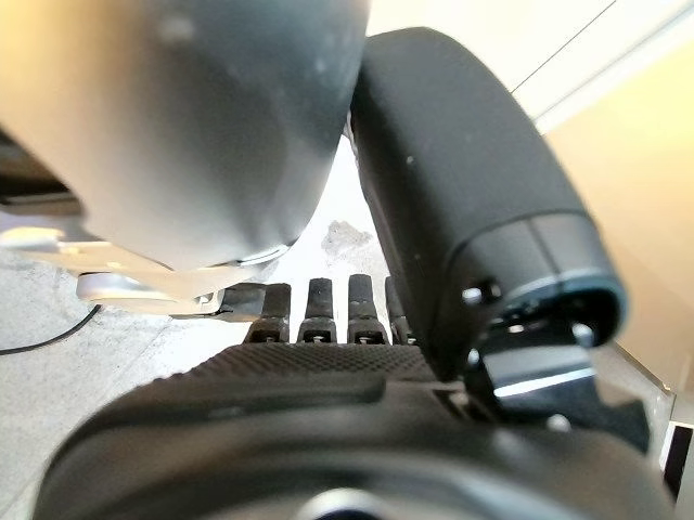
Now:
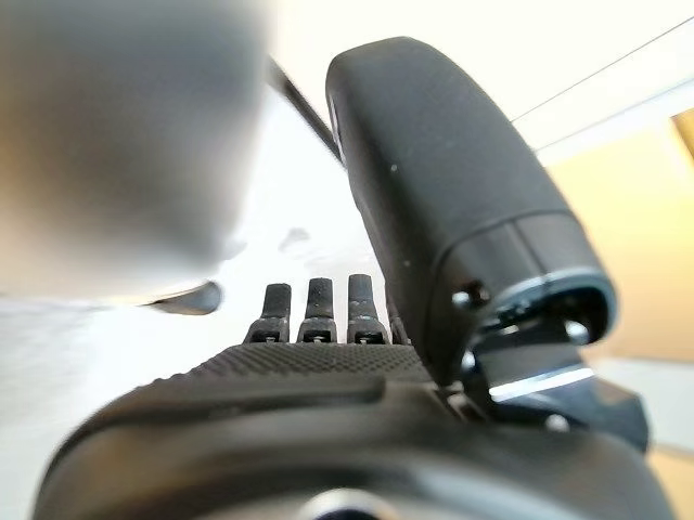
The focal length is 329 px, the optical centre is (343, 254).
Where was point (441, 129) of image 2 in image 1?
moved
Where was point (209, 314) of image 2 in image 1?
hidden
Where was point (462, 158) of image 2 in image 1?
moved
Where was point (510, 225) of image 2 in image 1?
on the gripper
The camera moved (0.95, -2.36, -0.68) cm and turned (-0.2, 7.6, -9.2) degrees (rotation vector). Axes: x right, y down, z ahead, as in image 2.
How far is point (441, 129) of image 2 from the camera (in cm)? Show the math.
In image 1: it moved, so can't triangulate
Depth: about 5.6 cm
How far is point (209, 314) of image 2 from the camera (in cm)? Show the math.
In image 1: hidden, so can't triangulate
Depth: about 53.6 cm
